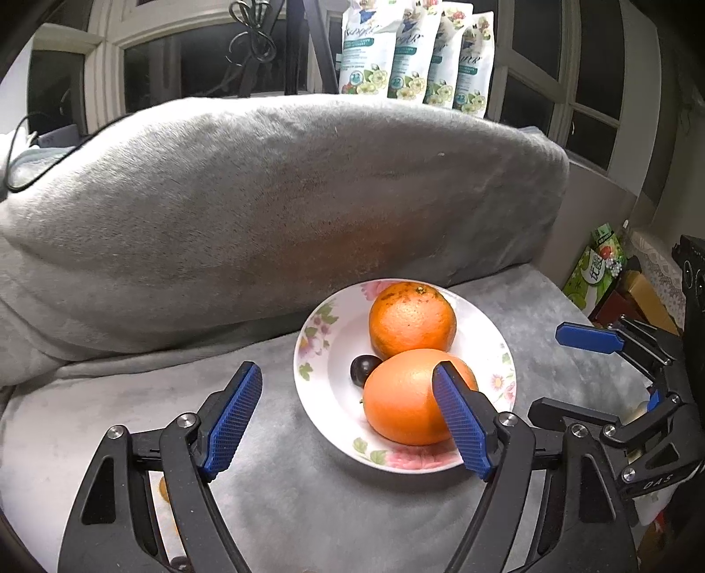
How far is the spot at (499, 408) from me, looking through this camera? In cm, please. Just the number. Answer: 16.6
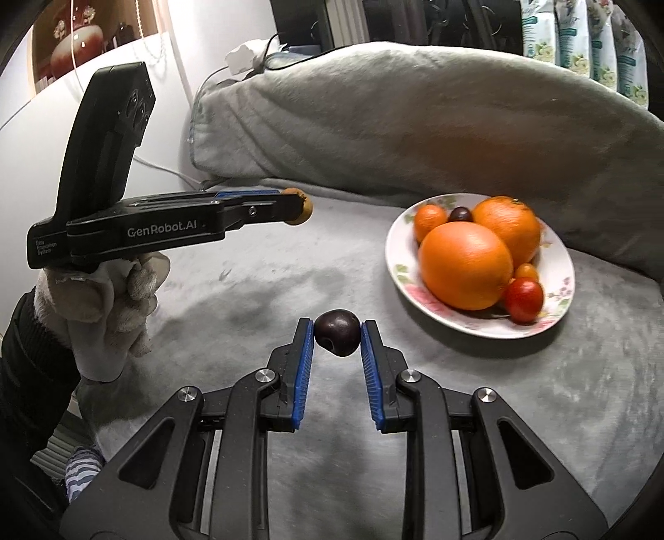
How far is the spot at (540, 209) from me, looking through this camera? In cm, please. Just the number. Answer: 20.5
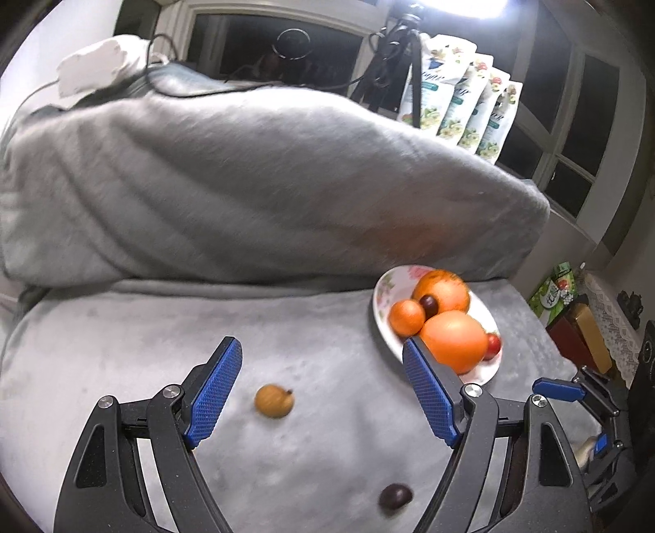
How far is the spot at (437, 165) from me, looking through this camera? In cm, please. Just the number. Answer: 21.5
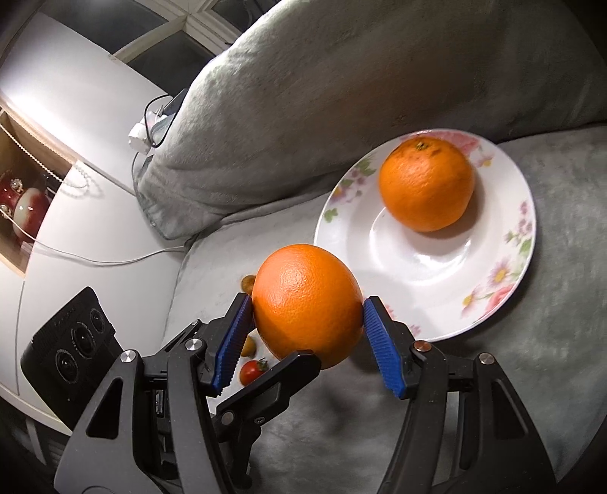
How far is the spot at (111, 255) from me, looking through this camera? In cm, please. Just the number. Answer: 39.2
